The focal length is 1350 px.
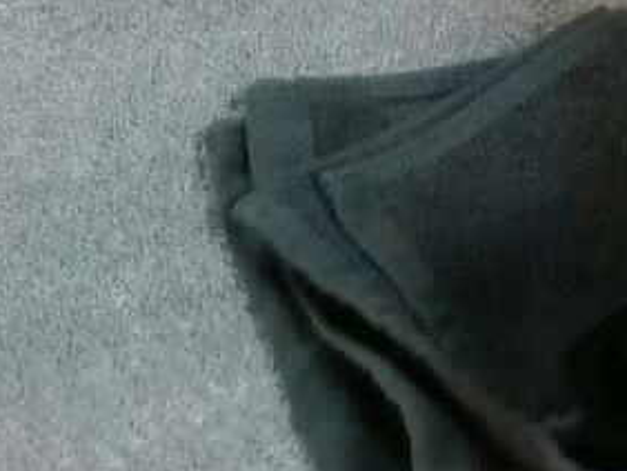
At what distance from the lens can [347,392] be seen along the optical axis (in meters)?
0.358

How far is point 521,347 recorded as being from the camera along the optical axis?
0.376 meters

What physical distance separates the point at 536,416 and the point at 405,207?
68 mm

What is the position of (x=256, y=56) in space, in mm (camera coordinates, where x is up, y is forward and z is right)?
(49, 384, -16)

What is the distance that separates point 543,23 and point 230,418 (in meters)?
0.160

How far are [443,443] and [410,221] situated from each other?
65mm

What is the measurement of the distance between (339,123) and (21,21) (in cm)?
8.9

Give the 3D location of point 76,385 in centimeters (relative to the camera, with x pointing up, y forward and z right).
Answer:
(-3.7, 33.6, -5.9)

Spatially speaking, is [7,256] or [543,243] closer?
[7,256]

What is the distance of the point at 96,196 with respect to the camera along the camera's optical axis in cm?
35.5

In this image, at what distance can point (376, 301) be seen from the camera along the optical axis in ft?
1.190

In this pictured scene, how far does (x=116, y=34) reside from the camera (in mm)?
373

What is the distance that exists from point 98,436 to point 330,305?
0.072 metres

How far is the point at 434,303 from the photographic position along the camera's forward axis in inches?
14.57

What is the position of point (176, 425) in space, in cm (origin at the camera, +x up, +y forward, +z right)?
(-4.8, 34.0, -3.5)

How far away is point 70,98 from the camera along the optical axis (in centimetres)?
36.2

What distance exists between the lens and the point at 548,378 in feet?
1.229

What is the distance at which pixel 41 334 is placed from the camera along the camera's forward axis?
1.107 ft

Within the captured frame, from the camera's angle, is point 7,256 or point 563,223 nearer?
point 7,256

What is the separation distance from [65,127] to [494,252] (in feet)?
0.402

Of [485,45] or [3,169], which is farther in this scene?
[485,45]
